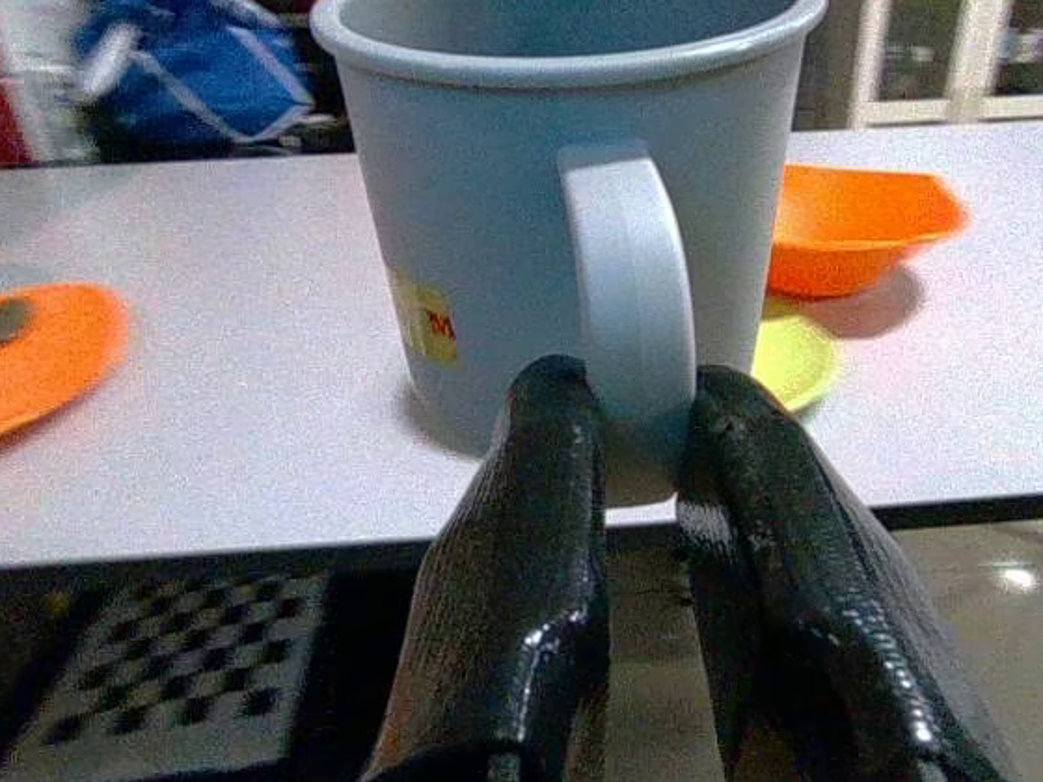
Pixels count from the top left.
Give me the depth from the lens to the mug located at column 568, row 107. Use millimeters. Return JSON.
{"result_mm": 95}
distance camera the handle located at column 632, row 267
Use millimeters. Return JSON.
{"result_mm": 84}
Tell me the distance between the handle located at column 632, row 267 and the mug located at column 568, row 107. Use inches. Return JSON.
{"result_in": 1}
